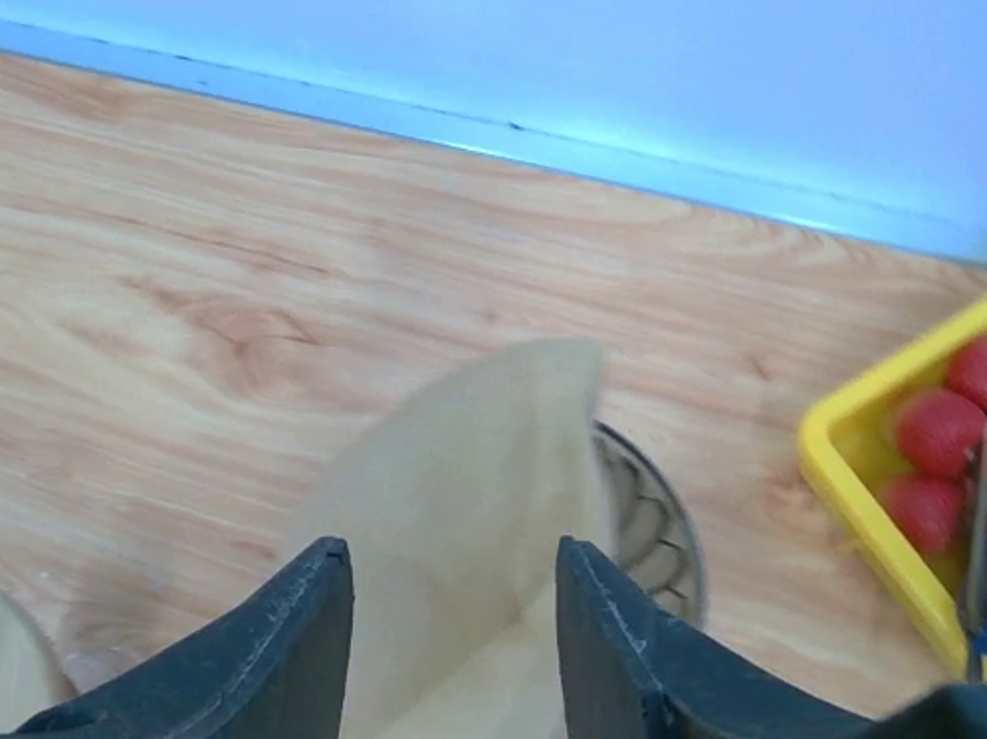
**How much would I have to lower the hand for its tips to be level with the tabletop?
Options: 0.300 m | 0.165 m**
0.300 m

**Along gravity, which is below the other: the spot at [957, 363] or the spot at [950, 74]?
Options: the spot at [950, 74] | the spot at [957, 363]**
the spot at [957, 363]

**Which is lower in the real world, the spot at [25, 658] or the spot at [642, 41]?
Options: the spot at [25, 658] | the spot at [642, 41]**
the spot at [642, 41]

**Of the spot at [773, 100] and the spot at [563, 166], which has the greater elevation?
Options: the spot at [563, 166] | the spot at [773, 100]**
the spot at [773, 100]

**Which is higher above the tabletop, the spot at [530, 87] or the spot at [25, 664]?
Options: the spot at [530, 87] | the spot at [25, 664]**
the spot at [25, 664]

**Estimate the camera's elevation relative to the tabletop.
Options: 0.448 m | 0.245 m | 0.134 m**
0.448 m

